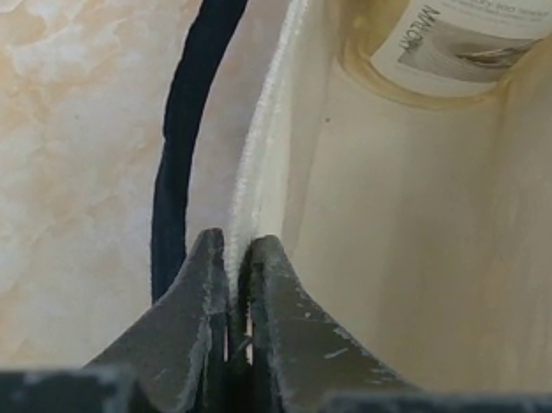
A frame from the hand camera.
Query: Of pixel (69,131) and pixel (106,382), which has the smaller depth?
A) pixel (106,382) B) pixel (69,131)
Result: A)
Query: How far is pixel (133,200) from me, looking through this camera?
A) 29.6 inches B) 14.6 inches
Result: B)
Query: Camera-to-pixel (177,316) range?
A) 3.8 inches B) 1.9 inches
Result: A)
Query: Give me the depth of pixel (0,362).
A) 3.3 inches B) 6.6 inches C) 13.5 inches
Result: C)
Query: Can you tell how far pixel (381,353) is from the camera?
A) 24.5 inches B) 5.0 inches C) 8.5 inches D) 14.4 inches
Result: D)
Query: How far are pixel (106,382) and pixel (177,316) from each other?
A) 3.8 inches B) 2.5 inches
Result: B)
